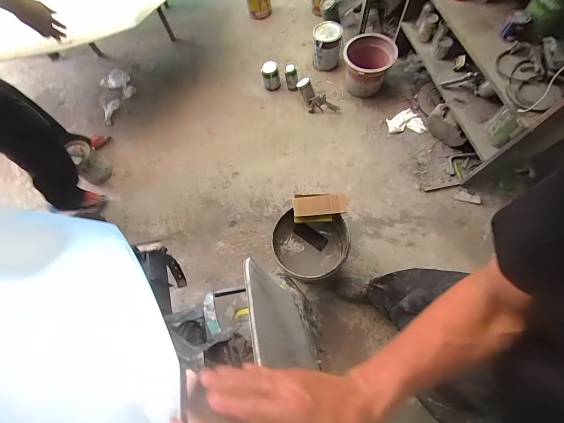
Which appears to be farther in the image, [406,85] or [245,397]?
[406,85]

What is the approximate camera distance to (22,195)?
167.5cm

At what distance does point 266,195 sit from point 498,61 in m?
1.15

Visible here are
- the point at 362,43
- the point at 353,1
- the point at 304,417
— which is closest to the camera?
the point at 304,417

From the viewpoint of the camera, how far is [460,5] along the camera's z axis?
1.12m

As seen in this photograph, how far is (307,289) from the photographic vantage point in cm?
136.2

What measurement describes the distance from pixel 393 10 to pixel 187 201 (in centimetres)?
171.6

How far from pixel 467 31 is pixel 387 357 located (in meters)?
1.32

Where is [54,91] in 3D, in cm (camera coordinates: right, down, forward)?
(-155.0, -82.0, 187.4)

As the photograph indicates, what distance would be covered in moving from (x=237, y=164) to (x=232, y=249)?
0.53 metres

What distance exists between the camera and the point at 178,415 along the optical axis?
0.927 feet

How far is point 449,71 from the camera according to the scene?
4.487ft

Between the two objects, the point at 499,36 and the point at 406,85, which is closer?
the point at 499,36

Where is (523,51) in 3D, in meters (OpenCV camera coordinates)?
(0.888, -0.589, 1.016)

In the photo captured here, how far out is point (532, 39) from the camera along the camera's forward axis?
100.3cm

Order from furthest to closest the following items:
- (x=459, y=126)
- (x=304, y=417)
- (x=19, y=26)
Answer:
1. (x=459, y=126)
2. (x=19, y=26)
3. (x=304, y=417)

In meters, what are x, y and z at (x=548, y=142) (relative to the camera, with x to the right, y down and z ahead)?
(1.032, -0.269, 1.069)

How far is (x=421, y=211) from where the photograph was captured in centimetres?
142.1

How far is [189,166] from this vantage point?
1709 millimetres

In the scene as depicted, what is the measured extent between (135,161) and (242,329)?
139.3cm

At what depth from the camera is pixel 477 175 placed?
127.6 centimetres

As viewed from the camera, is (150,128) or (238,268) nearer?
(238,268)

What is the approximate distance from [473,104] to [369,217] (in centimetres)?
69.5
